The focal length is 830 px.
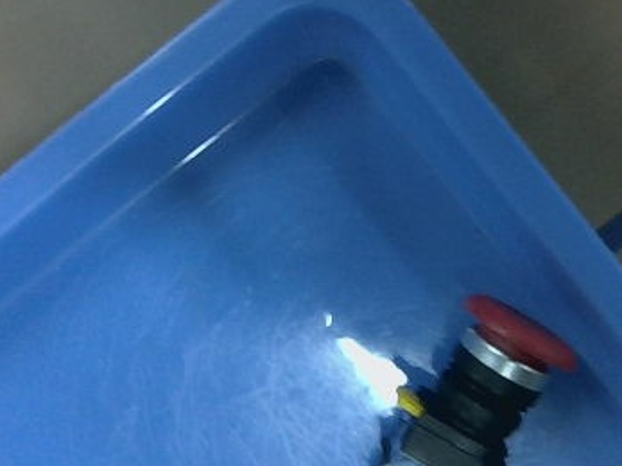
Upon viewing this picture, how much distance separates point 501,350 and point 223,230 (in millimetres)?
96

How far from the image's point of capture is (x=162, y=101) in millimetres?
241

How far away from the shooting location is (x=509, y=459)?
267 mm

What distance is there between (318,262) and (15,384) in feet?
0.343

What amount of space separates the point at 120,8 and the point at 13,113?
48 mm

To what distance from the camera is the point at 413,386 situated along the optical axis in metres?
0.269

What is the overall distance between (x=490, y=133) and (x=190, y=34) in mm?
90

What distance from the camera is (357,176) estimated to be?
0.268 m

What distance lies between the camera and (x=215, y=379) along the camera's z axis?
273 mm

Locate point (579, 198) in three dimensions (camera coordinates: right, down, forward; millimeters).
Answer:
(88, -11, 265)

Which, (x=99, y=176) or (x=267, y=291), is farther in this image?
(x=267, y=291)

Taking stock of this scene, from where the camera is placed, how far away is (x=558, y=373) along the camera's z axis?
0.265 meters

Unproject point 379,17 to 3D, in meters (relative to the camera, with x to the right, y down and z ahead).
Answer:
(0.020, -0.063, 0.240)

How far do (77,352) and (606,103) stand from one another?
18.9 centimetres

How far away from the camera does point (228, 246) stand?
10.71 inches

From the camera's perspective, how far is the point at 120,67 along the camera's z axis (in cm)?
27.3

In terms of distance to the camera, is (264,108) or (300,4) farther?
(264,108)

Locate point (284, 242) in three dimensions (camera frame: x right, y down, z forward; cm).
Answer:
(-0.9, 0.3, 27.1)

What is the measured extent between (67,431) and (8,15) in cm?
13.5

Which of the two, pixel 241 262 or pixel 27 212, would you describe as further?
pixel 241 262

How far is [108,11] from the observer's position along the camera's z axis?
273mm
